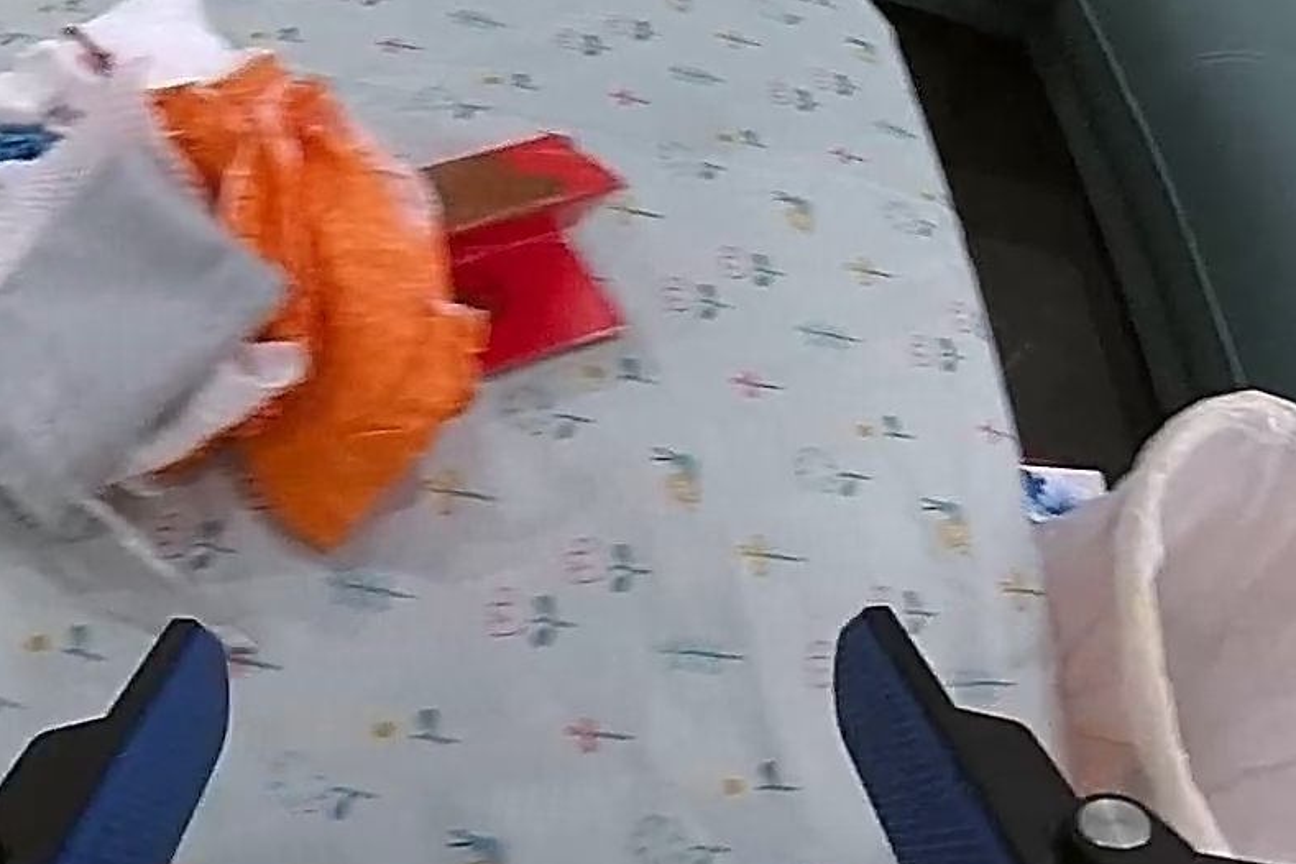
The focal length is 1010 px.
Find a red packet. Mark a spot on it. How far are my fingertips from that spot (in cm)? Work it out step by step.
Where the fingertips would meet: pixel (522, 617), depth ≈ 13.1 cm
Red packet: pixel (506, 201), depth ≈ 30.3 cm
Ahead = object depth - fingertip depth = 30.3 - 13.1 = 17.2 cm
Right of the fingertips ≈ -0.5 cm
Down from the fingertips ≈ -8.1 cm
Distance = sqrt(ahead^2 + right^2 + down^2) = sqrt(17.2^2 + (-0.5)^2 + (-8.1)^2) = 19.0 cm
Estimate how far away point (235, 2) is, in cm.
39.8
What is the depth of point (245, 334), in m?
0.239
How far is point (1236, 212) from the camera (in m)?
0.648
